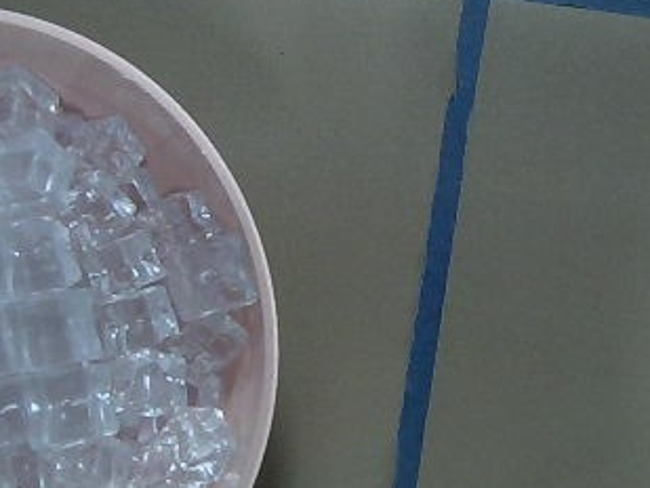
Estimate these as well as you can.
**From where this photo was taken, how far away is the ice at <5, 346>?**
Roughly 32.5 cm from the viewpoint.

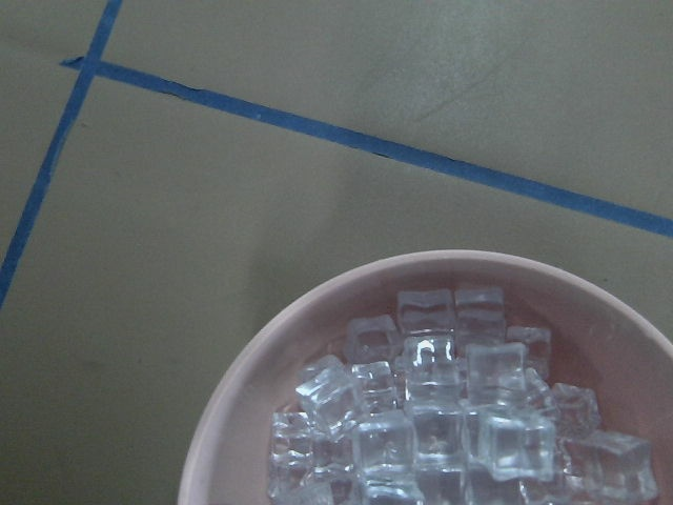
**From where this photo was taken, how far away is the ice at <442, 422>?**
Roughly 21.2 cm from the viewpoint.

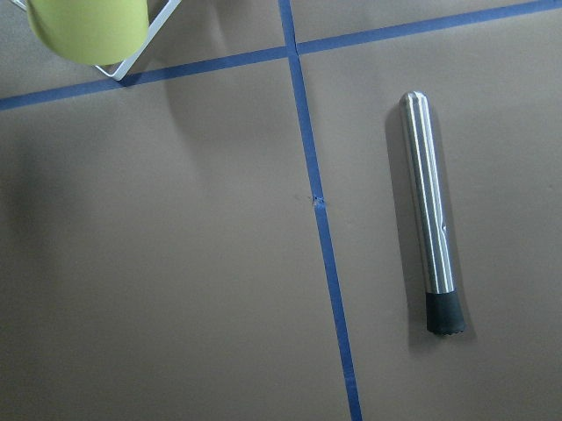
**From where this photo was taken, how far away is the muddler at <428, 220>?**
Roughly 34.6 cm from the viewpoint.

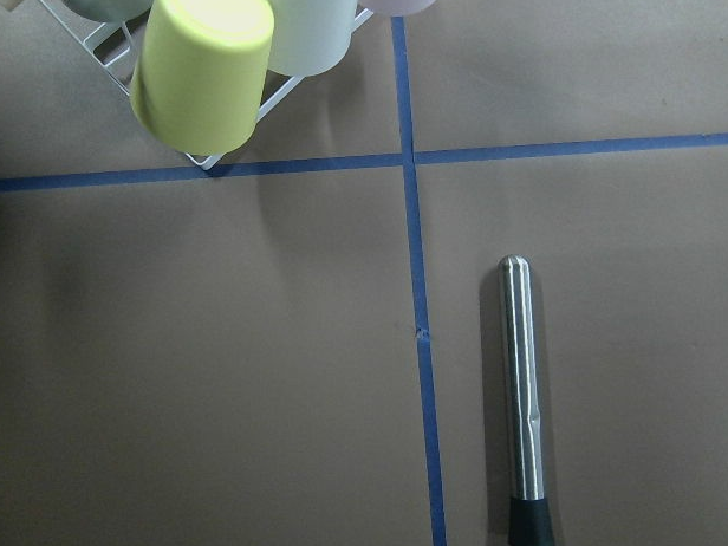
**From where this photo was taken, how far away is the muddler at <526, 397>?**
Roughly 39.7 cm from the viewpoint.

